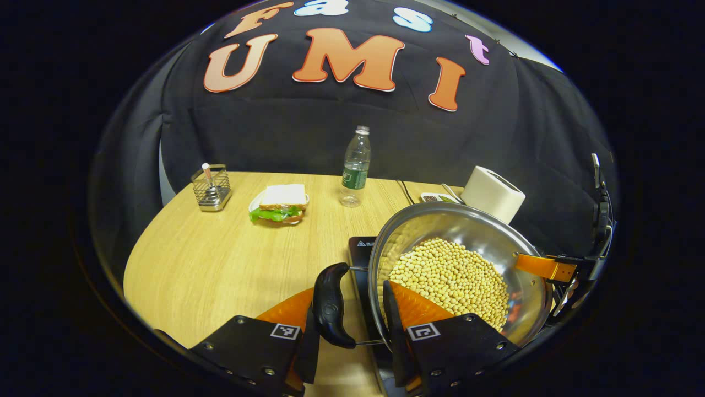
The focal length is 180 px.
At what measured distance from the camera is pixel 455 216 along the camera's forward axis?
236mm

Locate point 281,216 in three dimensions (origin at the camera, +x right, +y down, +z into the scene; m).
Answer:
(-0.153, 0.035, 0.353)

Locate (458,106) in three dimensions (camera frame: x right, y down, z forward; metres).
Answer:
(0.410, -0.419, 0.494)

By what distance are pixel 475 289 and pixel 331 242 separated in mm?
278

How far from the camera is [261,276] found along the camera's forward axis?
24.4 centimetres

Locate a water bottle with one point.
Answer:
(356,169)

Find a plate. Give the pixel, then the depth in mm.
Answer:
(254,205), 391 mm

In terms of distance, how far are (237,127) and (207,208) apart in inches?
15.97

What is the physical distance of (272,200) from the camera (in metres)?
0.365

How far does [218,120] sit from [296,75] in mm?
373

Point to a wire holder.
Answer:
(210, 187)

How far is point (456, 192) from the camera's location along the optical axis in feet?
2.036

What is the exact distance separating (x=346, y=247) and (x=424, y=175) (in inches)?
20.27

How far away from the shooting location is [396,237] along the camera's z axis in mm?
198

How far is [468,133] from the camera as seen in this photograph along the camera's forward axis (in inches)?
21.49

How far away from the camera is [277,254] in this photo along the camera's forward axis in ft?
0.967

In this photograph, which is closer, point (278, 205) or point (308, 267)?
point (308, 267)

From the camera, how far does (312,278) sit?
26.3cm

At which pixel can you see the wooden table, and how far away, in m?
(209, 259), 0.235 m

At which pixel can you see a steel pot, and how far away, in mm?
[468,226], 236 mm

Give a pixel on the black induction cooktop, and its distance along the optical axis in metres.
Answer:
(358, 250), 0.269 metres

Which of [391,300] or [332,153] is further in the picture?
[332,153]

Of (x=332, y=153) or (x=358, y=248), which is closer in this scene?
(x=358, y=248)
